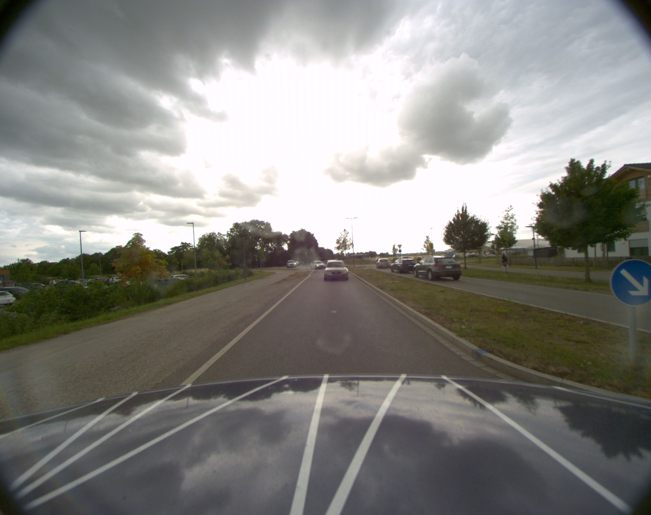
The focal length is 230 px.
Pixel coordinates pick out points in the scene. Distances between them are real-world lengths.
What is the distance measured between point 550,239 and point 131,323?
68.9 feet

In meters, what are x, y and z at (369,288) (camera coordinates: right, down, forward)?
(2.31, 1.52, 12.37)

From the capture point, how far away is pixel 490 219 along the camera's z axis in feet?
75.5

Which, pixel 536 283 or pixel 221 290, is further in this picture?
pixel 221 290

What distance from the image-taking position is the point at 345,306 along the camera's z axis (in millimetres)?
7982

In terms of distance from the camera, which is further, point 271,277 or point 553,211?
point 271,277

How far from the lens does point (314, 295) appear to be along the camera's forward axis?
1046 cm

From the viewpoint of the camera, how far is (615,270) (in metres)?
17.4

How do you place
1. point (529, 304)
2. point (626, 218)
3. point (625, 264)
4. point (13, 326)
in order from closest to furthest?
point (529, 304) < point (13, 326) < point (626, 218) < point (625, 264)

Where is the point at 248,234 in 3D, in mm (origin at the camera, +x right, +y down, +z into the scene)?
(-25243, -8219, 73258)

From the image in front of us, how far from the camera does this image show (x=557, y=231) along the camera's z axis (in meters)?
12.6

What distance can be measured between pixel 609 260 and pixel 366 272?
70.0 ft

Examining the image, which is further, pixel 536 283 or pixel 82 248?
pixel 82 248

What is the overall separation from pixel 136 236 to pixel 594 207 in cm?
2750

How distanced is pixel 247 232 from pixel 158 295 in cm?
6171

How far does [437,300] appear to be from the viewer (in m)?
8.02

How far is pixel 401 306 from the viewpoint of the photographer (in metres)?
7.34

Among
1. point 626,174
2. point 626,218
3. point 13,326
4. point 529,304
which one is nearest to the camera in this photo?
point 529,304

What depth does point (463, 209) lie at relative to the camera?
24.4 m

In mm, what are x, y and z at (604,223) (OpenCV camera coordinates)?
(14156, -1852, 11668)

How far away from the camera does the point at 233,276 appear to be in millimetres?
24787

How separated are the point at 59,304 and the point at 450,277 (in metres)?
19.9

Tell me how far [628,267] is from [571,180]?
13.9 meters
